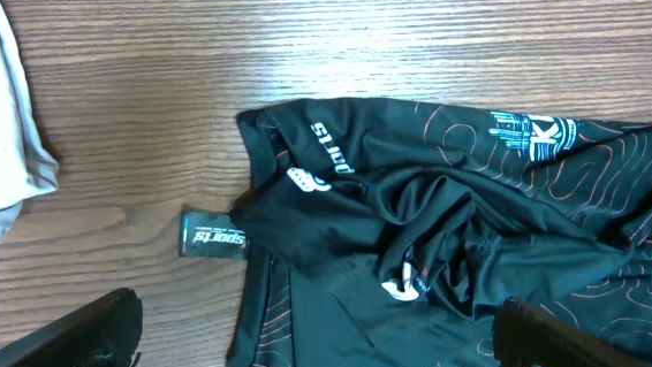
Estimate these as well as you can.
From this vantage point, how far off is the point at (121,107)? About 221 millimeters
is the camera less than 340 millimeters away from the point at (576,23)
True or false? True
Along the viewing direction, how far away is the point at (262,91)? About 233 millimeters
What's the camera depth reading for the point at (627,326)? About 311 millimeters
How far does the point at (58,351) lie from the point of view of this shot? About 66 millimeters
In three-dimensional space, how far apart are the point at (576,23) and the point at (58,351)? About 325 millimeters
